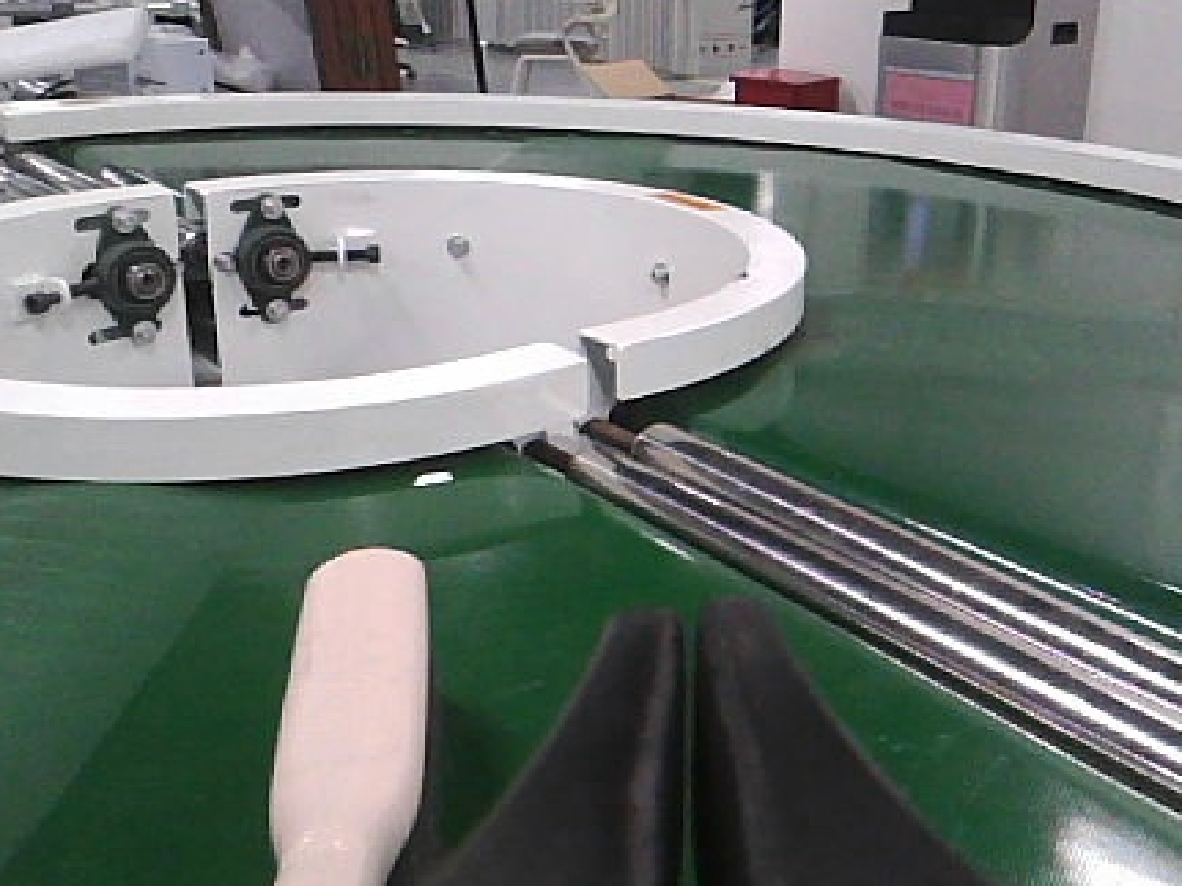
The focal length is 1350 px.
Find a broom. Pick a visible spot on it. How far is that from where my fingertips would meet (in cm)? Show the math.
Where the fingertips would meet: at (680, 703), depth ≈ 12.0 cm
Broom: at (346, 739), depth ≈ 33.8 cm
Ahead = object depth − fingertip depth = 33.8 − 12.0 = 21.8 cm
Right of the fingertips ≈ -8.3 cm
Down from the fingertips ≈ 6.3 cm
Distance = √(ahead² + right² + down²) = √(21.8² + (-8.3)² + 6.3²) = 24.2 cm
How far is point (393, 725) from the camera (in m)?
0.345
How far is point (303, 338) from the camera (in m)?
1.147
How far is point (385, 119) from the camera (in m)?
1.667
